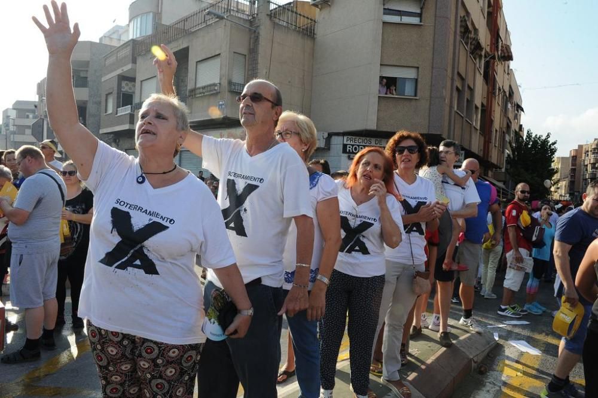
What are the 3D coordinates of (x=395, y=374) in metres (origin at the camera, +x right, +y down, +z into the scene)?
(0.76, 1.39, 3.43)

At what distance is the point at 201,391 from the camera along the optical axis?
2.30 meters

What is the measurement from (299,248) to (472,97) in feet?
67.8

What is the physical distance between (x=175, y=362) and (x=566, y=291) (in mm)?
3194

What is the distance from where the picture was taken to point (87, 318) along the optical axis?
6.61 ft

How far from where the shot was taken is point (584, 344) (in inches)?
110

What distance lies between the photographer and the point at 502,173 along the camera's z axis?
32.8 meters

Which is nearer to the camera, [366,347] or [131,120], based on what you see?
[366,347]

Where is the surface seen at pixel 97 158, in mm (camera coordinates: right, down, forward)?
(-938, -187, 2023)

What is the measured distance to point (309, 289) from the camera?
8.66 feet

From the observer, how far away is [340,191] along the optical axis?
3.34m

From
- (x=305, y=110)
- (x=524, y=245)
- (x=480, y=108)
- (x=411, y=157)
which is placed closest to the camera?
(x=411, y=157)

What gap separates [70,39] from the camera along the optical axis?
1918 mm

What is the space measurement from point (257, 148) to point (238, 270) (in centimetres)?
70

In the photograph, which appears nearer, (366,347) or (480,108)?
(366,347)

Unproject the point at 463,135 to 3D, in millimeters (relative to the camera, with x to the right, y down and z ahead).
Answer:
(7288, -2814, 19266)

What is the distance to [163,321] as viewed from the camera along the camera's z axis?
197 centimetres

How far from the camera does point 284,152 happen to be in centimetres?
229

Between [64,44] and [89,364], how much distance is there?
3224 mm

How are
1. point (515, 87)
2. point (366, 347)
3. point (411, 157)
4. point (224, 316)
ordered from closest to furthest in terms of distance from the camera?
point (224, 316) < point (366, 347) < point (411, 157) < point (515, 87)

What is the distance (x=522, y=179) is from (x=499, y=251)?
24.4 metres

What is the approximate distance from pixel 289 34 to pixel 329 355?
16934mm
